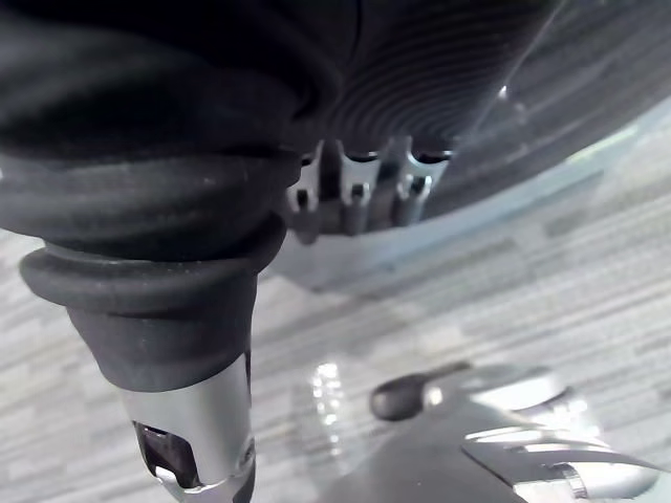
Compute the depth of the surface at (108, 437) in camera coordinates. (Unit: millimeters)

I'd say 695 mm.

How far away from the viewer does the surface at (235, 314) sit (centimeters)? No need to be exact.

Estimated at 8 cm.

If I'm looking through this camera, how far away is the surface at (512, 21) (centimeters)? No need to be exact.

Around 7 cm.

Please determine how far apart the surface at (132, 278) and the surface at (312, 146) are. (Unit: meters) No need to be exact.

Around 0.04 m.

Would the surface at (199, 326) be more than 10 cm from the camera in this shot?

No.

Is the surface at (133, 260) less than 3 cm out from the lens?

No.

